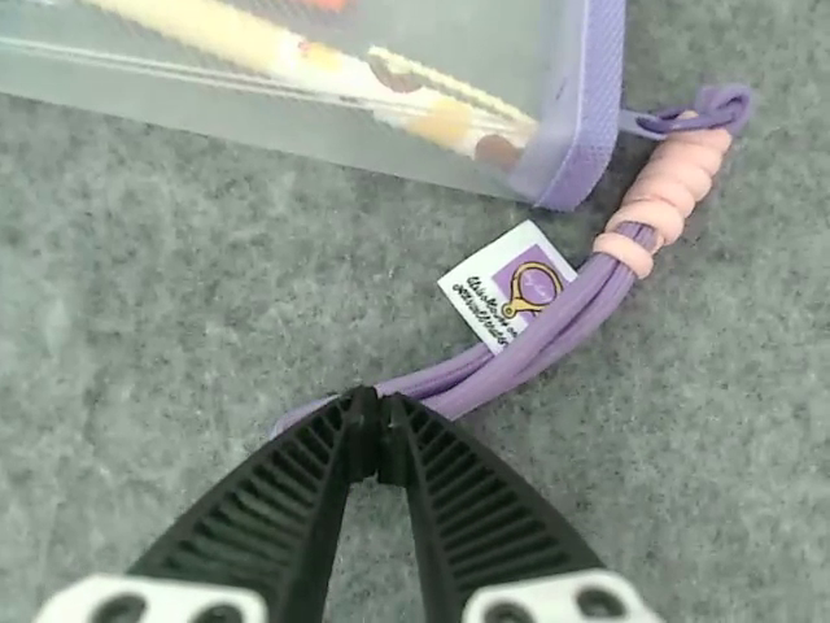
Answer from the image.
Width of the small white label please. 2.9 centimetres
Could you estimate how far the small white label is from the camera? 14.4 centimetres
